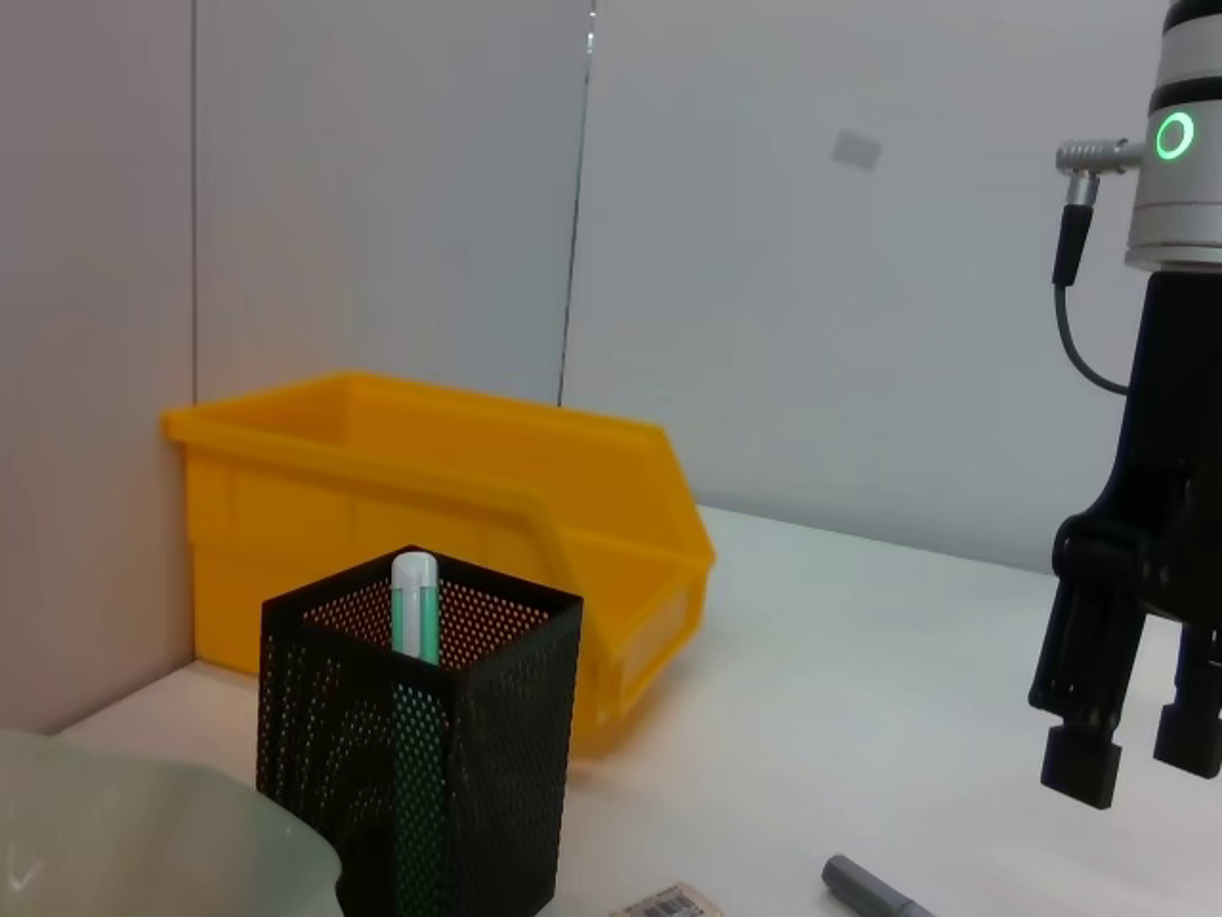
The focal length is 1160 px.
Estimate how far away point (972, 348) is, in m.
0.800
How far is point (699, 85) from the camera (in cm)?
81.5
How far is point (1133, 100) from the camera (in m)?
0.739
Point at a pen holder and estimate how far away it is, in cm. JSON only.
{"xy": [426, 768], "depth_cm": 32.2}
